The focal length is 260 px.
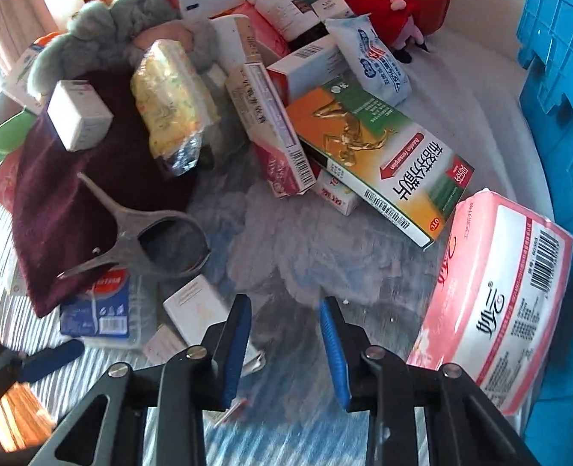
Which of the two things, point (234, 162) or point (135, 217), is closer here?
point (135, 217)

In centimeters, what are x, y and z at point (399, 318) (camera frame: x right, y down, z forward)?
(7.5, 5.7, 15.8)

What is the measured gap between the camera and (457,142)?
205 millimetres

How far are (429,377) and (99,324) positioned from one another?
183 mm

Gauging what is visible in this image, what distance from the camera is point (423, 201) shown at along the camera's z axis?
15.2 cm

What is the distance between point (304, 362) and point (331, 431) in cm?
5.2

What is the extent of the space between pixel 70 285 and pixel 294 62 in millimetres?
243

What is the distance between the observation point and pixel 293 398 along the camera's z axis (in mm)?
141

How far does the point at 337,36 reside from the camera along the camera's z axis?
0.627 feet

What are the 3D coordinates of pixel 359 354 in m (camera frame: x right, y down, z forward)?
(0.024, 0.040, 0.078)

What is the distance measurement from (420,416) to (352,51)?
29.3 cm

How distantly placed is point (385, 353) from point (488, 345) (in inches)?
2.72

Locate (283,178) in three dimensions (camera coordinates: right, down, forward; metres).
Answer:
(-0.002, -0.038, 0.181)

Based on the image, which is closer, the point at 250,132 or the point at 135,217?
the point at 135,217

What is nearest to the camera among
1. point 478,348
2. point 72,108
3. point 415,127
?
point 478,348

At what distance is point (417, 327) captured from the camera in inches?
6.07

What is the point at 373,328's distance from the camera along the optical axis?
0.515 ft

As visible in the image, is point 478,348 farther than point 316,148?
No

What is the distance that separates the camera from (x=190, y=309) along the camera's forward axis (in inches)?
5.50

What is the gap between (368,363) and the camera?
0.072m

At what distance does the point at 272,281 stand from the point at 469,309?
0.400ft

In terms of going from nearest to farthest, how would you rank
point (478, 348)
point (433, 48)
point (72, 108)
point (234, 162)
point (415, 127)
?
1. point (478, 348)
2. point (72, 108)
3. point (415, 127)
4. point (234, 162)
5. point (433, 48)

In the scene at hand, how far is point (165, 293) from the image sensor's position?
17.2 centimetres
